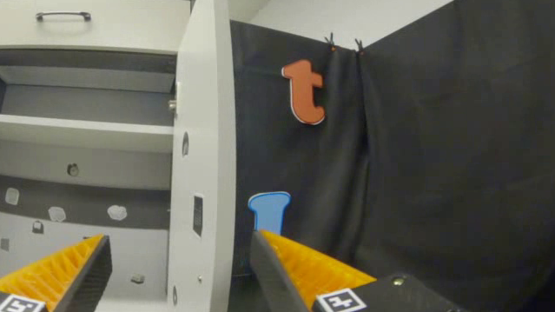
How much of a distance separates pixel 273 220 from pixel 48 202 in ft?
2.214

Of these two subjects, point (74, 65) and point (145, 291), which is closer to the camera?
point (74, 65)

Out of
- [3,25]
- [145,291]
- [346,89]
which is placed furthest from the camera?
[346,89]

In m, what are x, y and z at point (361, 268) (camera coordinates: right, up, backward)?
(0.368, -0.493, -1.003)

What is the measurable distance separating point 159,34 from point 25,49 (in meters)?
0.266

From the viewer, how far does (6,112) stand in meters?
0.456

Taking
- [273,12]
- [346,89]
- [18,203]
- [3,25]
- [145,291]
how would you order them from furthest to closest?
[273,12] → [346,89] → [145,291] → [18,203] → [3,25]

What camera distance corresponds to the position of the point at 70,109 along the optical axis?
55.9 cm

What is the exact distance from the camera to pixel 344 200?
3.352ft

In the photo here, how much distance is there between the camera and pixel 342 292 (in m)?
0.091

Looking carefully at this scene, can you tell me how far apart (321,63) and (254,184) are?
25.10 inches

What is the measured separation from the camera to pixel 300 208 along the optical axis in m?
0.953

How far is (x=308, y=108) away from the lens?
1.005m

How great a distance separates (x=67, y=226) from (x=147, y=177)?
0.272 metres

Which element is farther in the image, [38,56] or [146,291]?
[146,291]

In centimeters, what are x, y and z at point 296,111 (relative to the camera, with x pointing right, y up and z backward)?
(7.1, 17.2, -97.6)

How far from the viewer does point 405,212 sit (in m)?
0.925

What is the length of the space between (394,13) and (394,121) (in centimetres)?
77.9

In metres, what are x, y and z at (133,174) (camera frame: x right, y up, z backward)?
(-0.371, -0.063, -0.658)

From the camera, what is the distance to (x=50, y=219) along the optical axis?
20.82 inches

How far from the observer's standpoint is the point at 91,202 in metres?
0.594

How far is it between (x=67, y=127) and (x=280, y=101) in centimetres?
71.4

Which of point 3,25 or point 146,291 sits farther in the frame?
point 146,291
